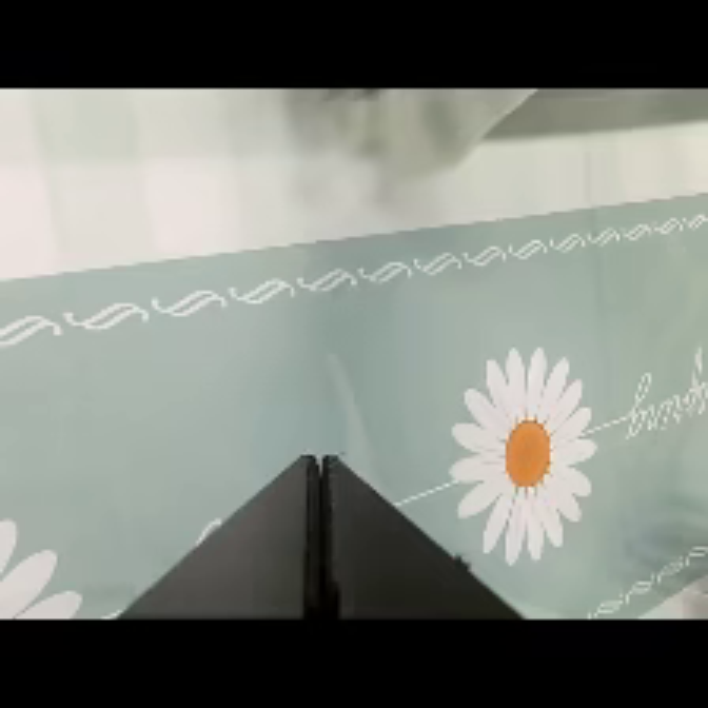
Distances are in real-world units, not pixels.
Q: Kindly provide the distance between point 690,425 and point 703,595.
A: That's roughly 12.1 cm.
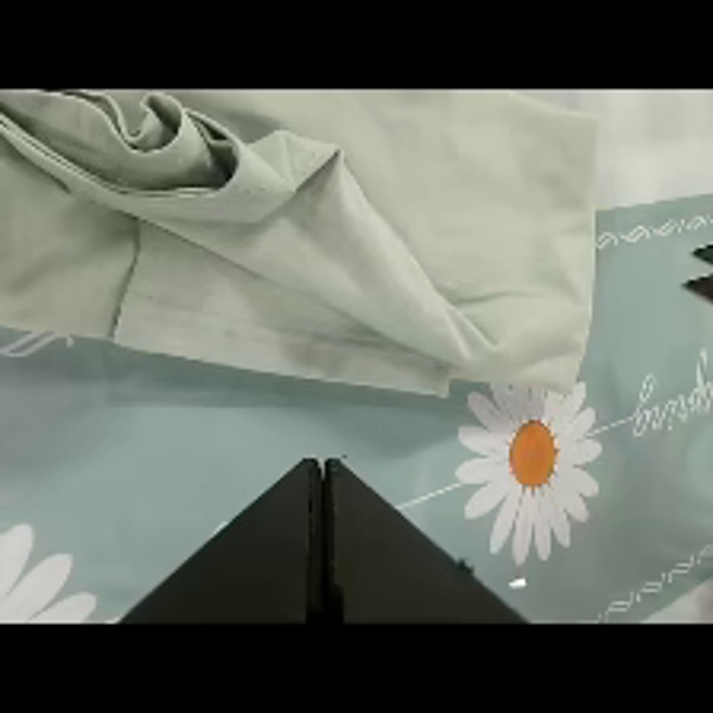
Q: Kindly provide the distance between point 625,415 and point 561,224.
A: That's roughly 12.7 cm.
